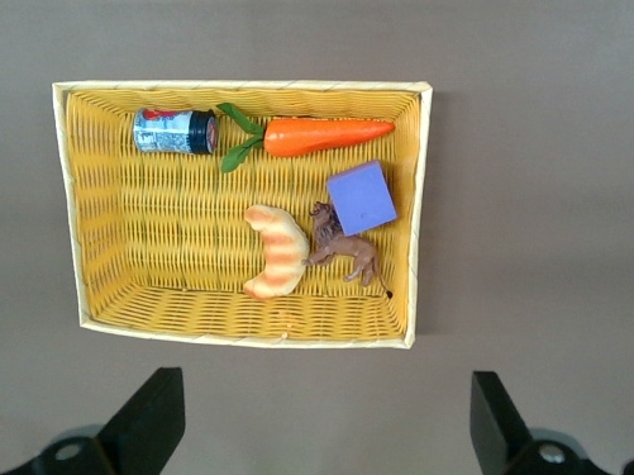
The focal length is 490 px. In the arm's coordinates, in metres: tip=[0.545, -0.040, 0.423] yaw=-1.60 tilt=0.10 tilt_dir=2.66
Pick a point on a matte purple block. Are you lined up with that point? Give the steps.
Matte purple block: pixel (360, 195)
Where the gripper would land: (365, 191)
Offset right in the picture ≈ -0.006 m
Offset up in the picture ≈ -0.005 m
Picture right, in the arm's axes = (cos(yaw), sin(yaw)) = (cos(-1.60), sin(-1.60)) = (-0.029, -1.000)
Picture up, in the arm's axes = (-sin(yaw), cos(yaw)) = (1.000, -0.029)
Move = offset right × picture right + offset up × picture up = -0.006 × (-0.029, -1.000) + (-0.005) × (1.000, -0.029) = (-0.005, 0.006) m
New position = tip + move = (0.545, -0.040) + (-0.005, 0.006) = (0.540, -0.034) m
Distance to move = √((-0.005)² + 0.006²) = 0.008 m
Lined up (within 0.02 m)? 0.008 < 0.02, so yes
